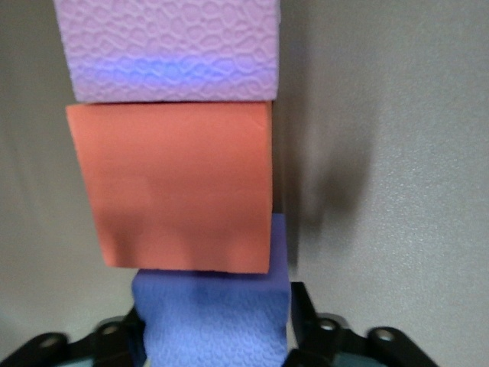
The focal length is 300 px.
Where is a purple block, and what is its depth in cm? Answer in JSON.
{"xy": [133, 50], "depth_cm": 8.1}
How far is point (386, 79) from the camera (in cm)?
12.4
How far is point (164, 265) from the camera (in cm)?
11.3
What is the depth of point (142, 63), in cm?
8.2
